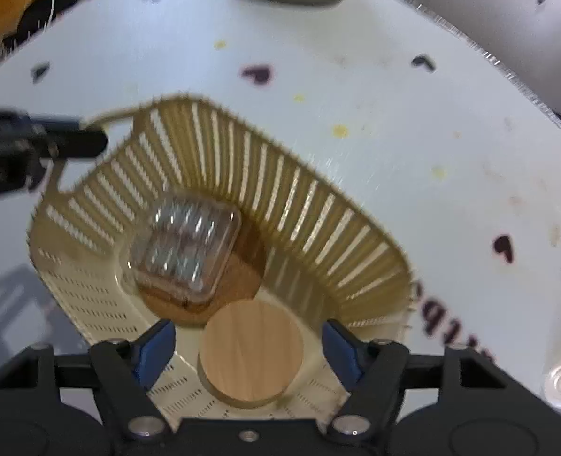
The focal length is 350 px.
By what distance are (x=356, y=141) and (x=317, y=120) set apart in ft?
0.13

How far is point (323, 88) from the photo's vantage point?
327 millimetres

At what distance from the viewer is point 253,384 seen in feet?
0.68

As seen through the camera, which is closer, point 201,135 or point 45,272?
point 45,272

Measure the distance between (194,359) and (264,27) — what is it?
35.1 centimetres

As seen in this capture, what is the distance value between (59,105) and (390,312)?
0.36 m

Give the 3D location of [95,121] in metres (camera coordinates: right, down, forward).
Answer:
(-0.101, -0.060, 0.167)

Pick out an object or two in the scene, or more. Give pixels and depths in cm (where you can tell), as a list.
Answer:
- cream slotted plastic basket (338, 236): 20.4 cm
- clear plastic box (185, 251)
- round wooden disc (251, 357): 21.5 cm
- brown cork coaster (239, 283): 24.5 cm

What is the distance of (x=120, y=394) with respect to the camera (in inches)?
2.39

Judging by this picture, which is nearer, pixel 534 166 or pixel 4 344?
pixel 4 344

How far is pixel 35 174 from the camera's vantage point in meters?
0.12

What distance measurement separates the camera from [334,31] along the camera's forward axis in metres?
0.36

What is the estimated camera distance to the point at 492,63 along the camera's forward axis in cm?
37.7

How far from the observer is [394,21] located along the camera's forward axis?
38.2cm

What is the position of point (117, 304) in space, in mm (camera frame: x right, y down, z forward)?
(-117, 55, 228)

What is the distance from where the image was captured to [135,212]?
0.24 m

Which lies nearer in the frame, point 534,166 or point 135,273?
point 135,273

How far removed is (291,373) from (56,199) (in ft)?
0.60
